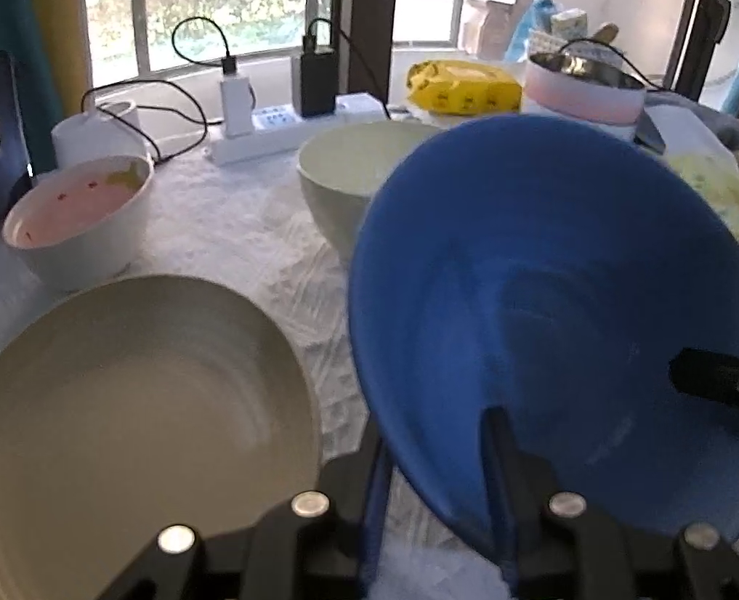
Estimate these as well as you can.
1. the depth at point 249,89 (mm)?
Approx. 371 mm.
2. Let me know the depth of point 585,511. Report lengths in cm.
Approx. 6.9 cm.
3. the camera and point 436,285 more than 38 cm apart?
No.
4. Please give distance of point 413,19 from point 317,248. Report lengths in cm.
Approx. 213.9 cm.
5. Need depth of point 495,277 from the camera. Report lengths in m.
Approx. 0.180 m.
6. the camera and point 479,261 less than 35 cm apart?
Yes.
